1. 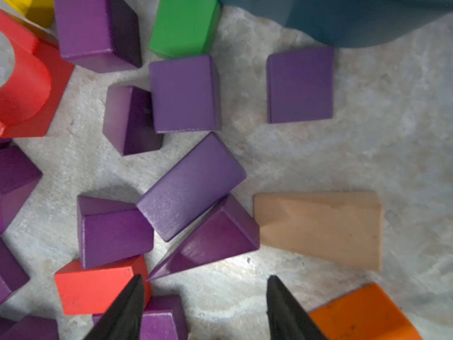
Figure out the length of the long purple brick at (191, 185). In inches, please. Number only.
2.3
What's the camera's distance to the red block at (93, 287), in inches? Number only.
5.4
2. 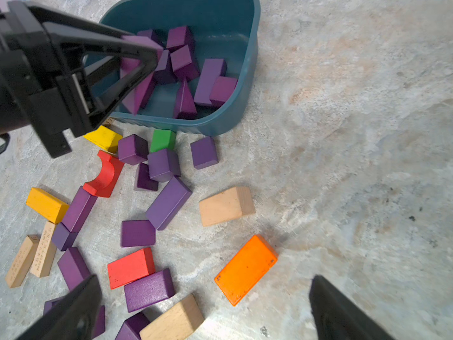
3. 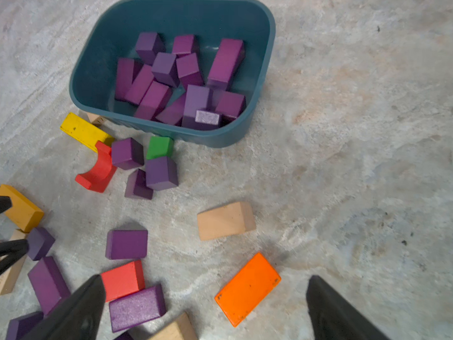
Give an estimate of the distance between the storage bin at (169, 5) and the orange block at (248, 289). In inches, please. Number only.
12.7
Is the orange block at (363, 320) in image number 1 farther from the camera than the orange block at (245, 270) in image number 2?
No
